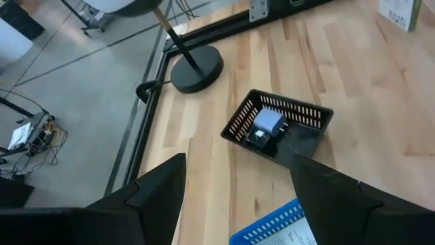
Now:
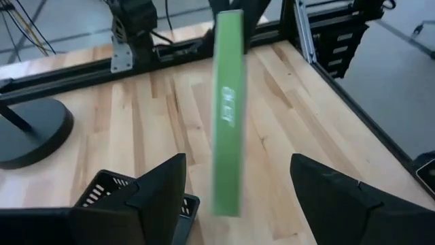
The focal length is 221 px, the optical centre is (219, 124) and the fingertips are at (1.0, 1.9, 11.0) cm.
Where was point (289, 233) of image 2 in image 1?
[425, 152]
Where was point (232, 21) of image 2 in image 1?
out of view
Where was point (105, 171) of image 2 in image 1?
[255, 90]
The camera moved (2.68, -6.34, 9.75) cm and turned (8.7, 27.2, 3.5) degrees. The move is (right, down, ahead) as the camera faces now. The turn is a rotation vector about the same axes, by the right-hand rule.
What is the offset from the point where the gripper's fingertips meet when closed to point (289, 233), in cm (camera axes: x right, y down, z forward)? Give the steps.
In image 1: (425, 152)
Lens distortion: small
Without the rotation = (425, 152) rotated by (-8.7, -27.2, -3.5) degrees = (286, 169)
Parallax in y = 169 − 233 = -64 px
Pixels from centre = 169 − 124 = 45 px
Depth = (focal length × move down − pixels from centre × move ahead) ÷ parallax = (221 × (-6.34) − 45 × 9.75) ÷ (-64) = (-1401.14 − 438.75) ÷ (-64) = -1839.89 ÷ (-64) = 28.7 cm
Right of the camera ≈ 9.3 cm
Down from the camera ≈ 14.3 cm
Offset = (right, down, depth) − fingertips = (9.3, 14.3, 28.7) − (1.0, 1.9, 11.0) = (8.3, 12.4, 17.7) cm
Between the fingers? no
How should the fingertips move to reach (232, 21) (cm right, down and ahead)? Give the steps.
In image 1: out of view, so can't triangulate
Estimated depth ≈ 12.8 cm
Right of the camera = (x − centre x) × depth ÷ focal length = (232 − 219) × 12.8 ÷ 221 = 0.8 cm
Down from the camera = (y − centre y) × depth ÷ focal length = (21 − 124) × 12.8 ÷ 221 = -6.0 cm
Offset = (right, down, depth) − fingertips = (0.8, -6.0, 12.8) − (1.0, 1.9, 11.0) = (-0.2, -7.9, 1.8) cm
Between the fingers? no
